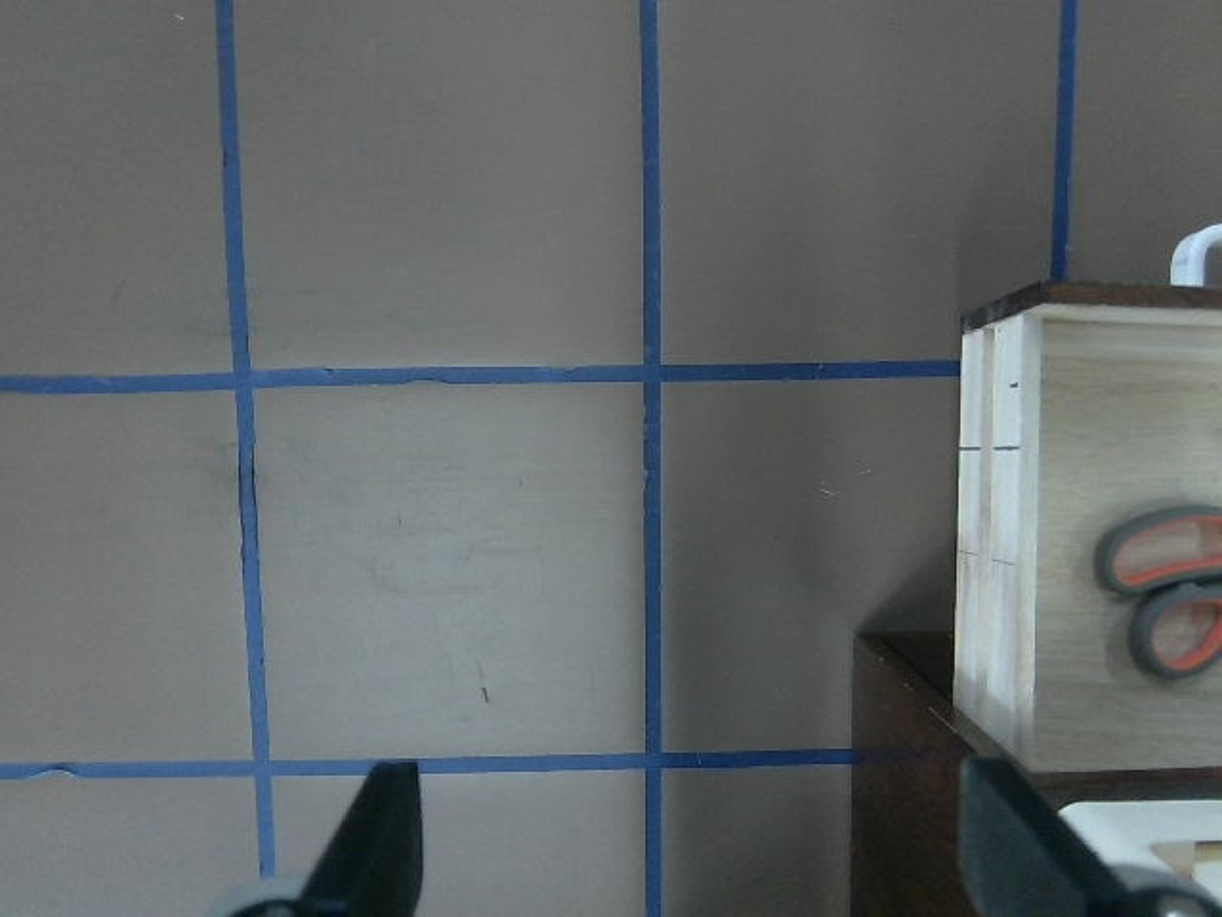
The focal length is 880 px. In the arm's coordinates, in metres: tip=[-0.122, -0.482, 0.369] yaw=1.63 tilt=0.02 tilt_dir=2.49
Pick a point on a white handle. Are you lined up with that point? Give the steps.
White handle: pixel (1194, 247)
Going straight down, the gripper lands at: (629, 500)
Offset right in the picture ≈ 0.244 m
Offset up in the picture ≈ 0.127 m
Picture right, in the arm's axes = (cos(yaw), sin(yaw)) = (cos(1.63), sin(1.63)) = (-0.059, 0.998)
Picture up, in the arm's axes = (-sin(yaw), cos(yaw)) = (-0.998, -0.059)
Move = offset right × picture right + offset up × picture up = 0.244 × (-0.059, 0.998) + 0.127 × (-0.998, -0.059) = (-0.141, 0.236) m
Target = tip + move = (-0.122, -0.482) + (-0.141, 0.236) = (-0.263, -0.246) m
Length of the move = √((-0.141)² + 0.236²) = 0.275 m
Lined up (within 0.02 m)? 0.275 ≥ 0.02, so no
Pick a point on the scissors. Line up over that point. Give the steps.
Scissors: pixel (1159, 558)
Going straight down, the gripper lands at: (629, 500)
Offset right in the picture ≈ 0.249 m
Offset up in the picture ≈ -0.015 m
Picture right, in the arm's axes = (cos(yaw), sin(yaw)) = (cos(1.63), sin(1.63)) = (-0.059, 0.998)
Picture up, in the arm's axes = (-sin(yaw), cos(yaw)) = (-0.998, -0.059)
Move = offset right × picture right + offset up × picture up = 0.249 × (-0.059, 0.998) + (-0.015) × (-0.998, -0.059) = (0.000, 0.249) m
Target = tip + move = (-0.122, -0.482) + (0.000, 0.249) = (-0.122, -0.233) m
Length of the move = √(0.000² + 0.249²) = 0.249 m
Lined up before moving (within 0.02 m)? 0.249 ≥ 0.02, so no
